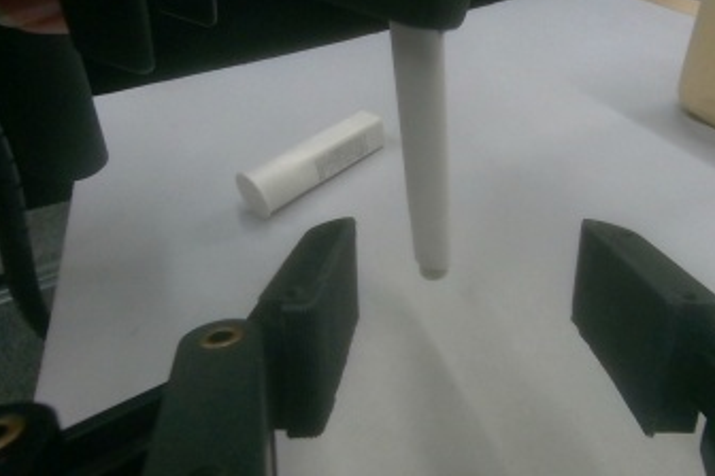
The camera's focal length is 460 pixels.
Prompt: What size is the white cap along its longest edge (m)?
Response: 0.090 m.

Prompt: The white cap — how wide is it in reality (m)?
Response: 0.025 m.

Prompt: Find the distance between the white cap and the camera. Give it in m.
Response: 0.252 m.

